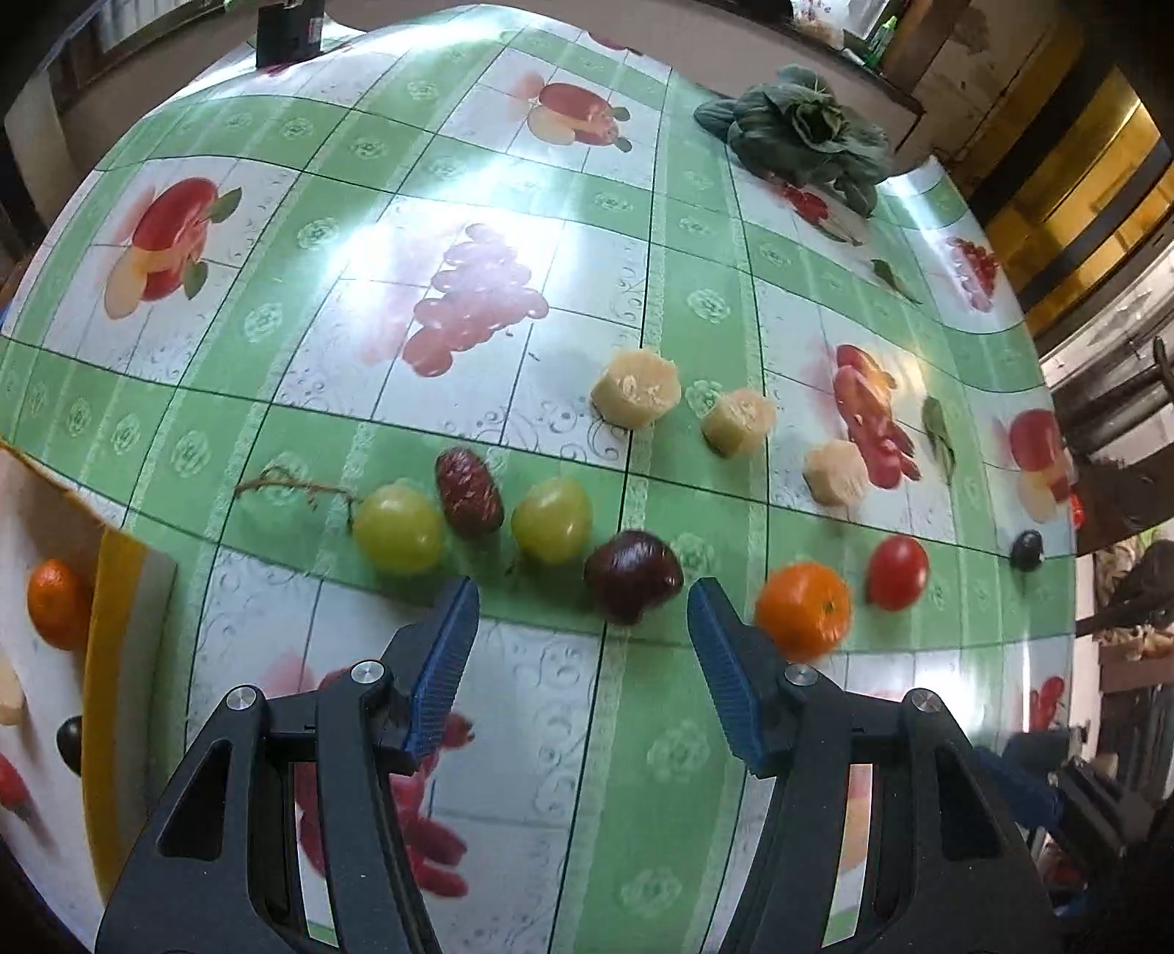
What's the grasp width for the wrinkled red date? Round it.

2 cm.

Can you tell me whether the leafy green vegetable or the dark red plum is closer to the camera?

The dark red plum.

What's nearer the camera in this picture, the green checked cloth or the tomato?

The green checked cloth.

check: width of the dark red plum < 4.6 cm?

Yep.

Distance of the wrinkled red date from the lens? Round it.

13 cm.

